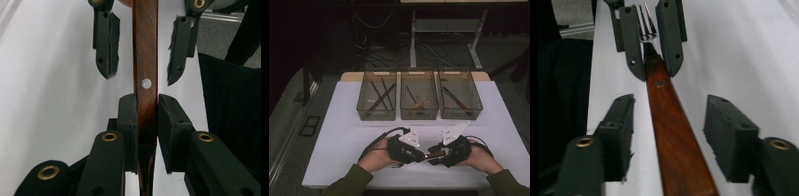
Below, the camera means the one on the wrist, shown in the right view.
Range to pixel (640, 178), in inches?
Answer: 5.9
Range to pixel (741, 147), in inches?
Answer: 2.5
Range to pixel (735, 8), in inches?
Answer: 9.4
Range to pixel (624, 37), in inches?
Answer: 3.8
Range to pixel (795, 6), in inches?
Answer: 9.4
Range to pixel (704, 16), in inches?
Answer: 9.3
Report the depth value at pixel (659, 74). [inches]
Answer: 4.3
